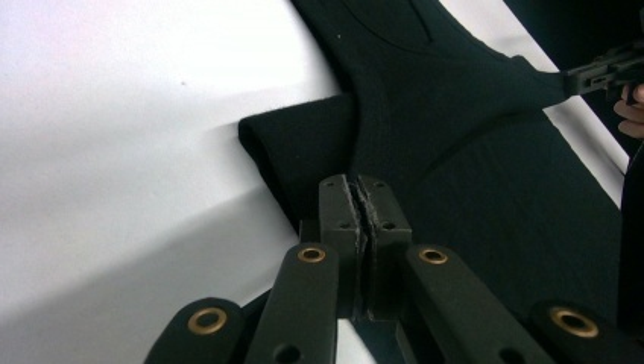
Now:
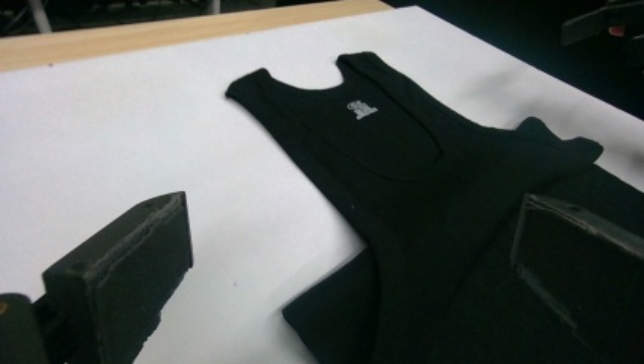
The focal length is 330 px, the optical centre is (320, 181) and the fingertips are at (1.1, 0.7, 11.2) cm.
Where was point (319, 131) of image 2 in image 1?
out of view
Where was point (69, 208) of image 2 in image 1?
out of view
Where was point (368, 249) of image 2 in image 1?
[344, 92]
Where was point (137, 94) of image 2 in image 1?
out of view
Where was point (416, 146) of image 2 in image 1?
[409, 24]
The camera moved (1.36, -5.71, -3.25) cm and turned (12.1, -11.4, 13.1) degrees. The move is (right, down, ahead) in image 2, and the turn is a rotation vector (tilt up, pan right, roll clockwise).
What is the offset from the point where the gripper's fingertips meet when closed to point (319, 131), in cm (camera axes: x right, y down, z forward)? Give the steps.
In image 1: out of view, so can't triangulate
Depth by eye ≈ 28.6 cm
Right of the camera = (x - centre x) · depth / focal length = (319 - 320) · 28.6 / 330 = -0.1 cm
Down from the camera = (y - centre y) · depth / focal length = (131 - 181) · 28.6 / 330 = -4.3 cm
From the fingertips = (right, down, depth) - fingertips = (-0.1, -4.3, 28.6) - (1.1, 0.7, 11.2) = (-1.2, -5.0, 17.4) cm
Between the fingers? no
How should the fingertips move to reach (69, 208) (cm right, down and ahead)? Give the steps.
In image 1: out of view, so can't triangulate
Depth by eye ≈ 18.8 cm
Right of the camera ≈ -14.5 cm
Down from the camera ≈ 1.6 cm
From the fingertips = (right, down, depth) - fingertips = (-14.5, 1.6, 18.8) - (1.1, 0.7, 11.2) = (-15.6, 0.9, 7.6) cm
Between the fingers? no
